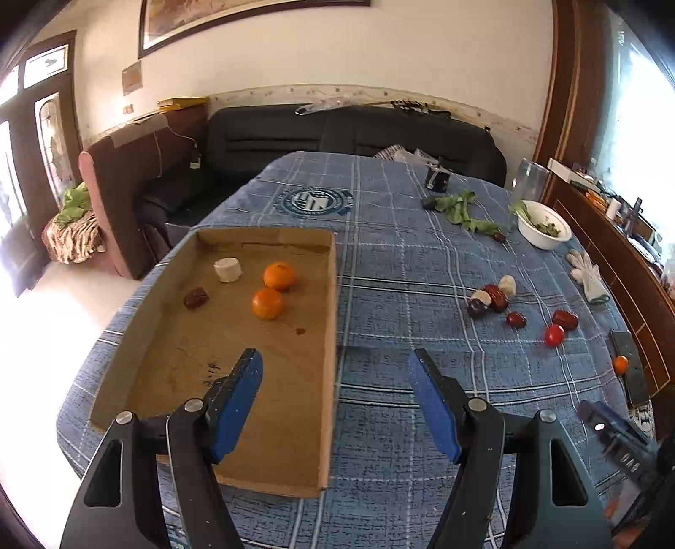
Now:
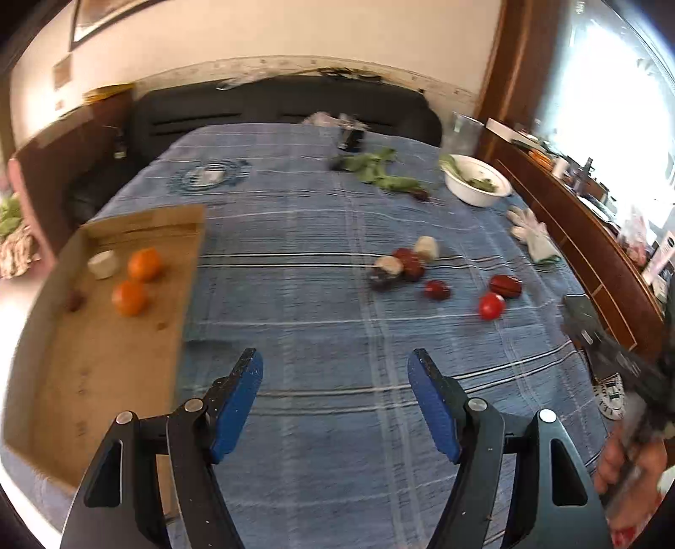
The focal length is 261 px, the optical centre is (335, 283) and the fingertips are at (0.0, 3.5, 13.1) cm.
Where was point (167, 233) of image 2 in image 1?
[290, 250]
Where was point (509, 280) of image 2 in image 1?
[568, 315]
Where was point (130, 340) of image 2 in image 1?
[267, 340]
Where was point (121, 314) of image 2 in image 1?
[256, 317]
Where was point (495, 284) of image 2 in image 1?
[557, 317]
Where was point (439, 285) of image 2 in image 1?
[517, 316]
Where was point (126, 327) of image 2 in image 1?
[262, 329]
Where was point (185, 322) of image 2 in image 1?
[334, 331]
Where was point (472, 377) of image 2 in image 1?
[539, 389]
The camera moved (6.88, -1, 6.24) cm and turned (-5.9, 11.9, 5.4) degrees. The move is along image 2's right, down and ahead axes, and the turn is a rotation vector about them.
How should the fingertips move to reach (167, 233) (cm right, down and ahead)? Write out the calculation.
Match in image 1: (290, 250)
Lens distortion: too large to triangulate
Depth by eye ≈ 26.6 cm
Right of the camera ≈ -20.6 cm
Down from the camera ≈ -6.1 cm
From the fingertips = (right, down, depth) - fingertips = (-20.6, -6.1, 26.6) - (0.0, 3.5, 13.1) = (-20.6, -9.6, 13.5) cm
Between the fingers? no
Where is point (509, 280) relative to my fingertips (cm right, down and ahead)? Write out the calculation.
Match in image 1: (568, 315)
Lens distortion: too large to triangulate
Depth by eye ≈ 27.4 cm
Right of the camera ≈ 21.8 cm
Down from the camera ≈ -0.4 cm
From the fingertips = (right, down, depth) - fingertips = (21.8, -0.4, 27.4) - (0.0, 3.5, 13.1) = (21.8, -3.9, 14.3) cm
Between the fingers? no
